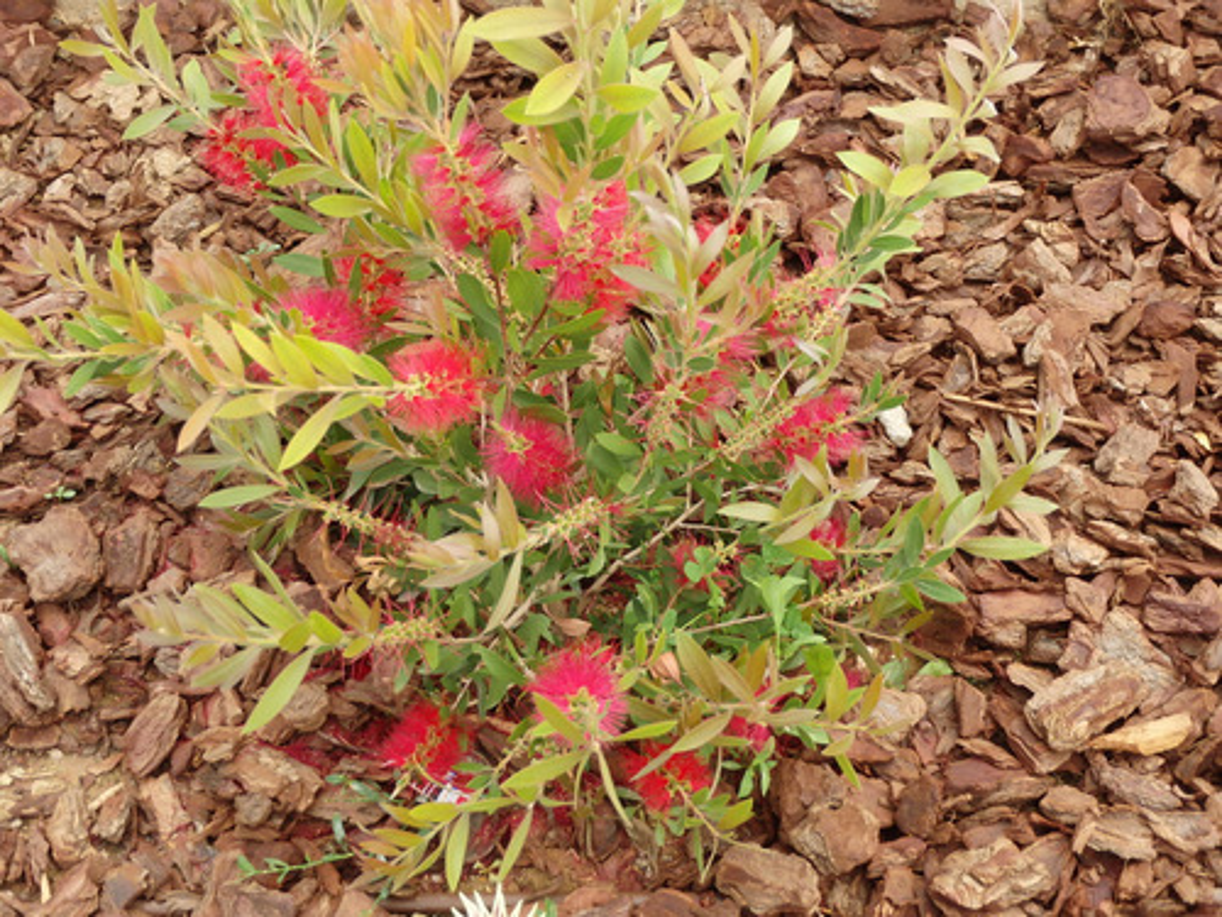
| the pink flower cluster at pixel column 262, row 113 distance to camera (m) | 0.94 |
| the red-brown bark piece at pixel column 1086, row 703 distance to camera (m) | 1.02 |
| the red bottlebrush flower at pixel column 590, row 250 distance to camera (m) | 0.82 |
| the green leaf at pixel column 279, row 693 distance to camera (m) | 0.81 |
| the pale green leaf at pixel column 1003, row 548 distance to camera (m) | 0.91 |
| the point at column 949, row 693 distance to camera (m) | 1.06 |
